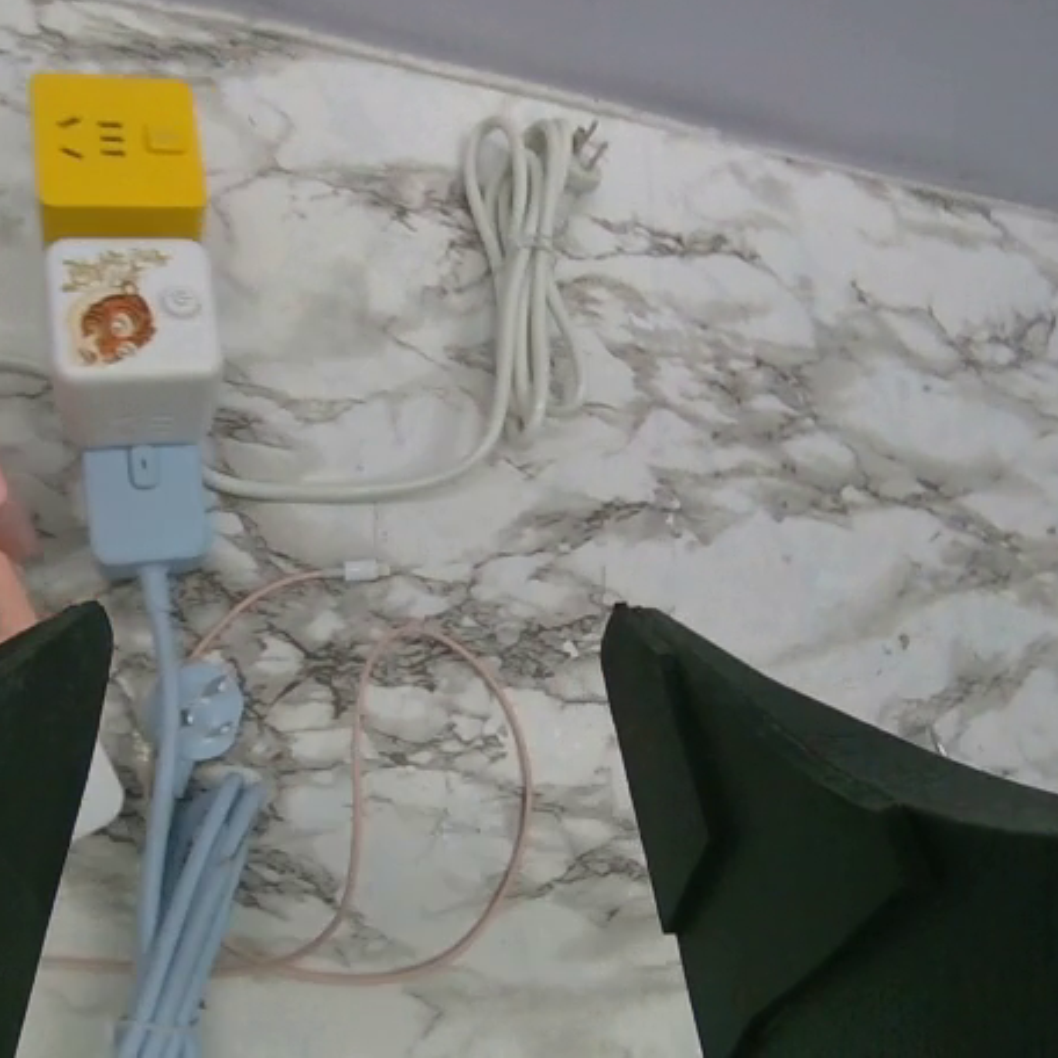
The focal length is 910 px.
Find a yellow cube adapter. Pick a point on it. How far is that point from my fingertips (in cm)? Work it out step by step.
Where the fingertips would meet: pixel (363, 627), depth ≈ 14.9 cm
Yellow cube adapter: pixel (121, 175), depth ≈ 32.6 cm
Forward = object depth − fingertip depth = 32.6 − 14.9 = 17.7 cm
Right of the fingertips ≈ -9.5 cm
Down from the fingertips ≈ -14.0 cm
Distance = √(forward² + right² + down²) = √(17.7² + (-9.5)² + (-14.0)²) = 24.5 cm
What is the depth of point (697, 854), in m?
0.11
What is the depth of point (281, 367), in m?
0.42
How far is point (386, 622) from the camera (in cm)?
39.5
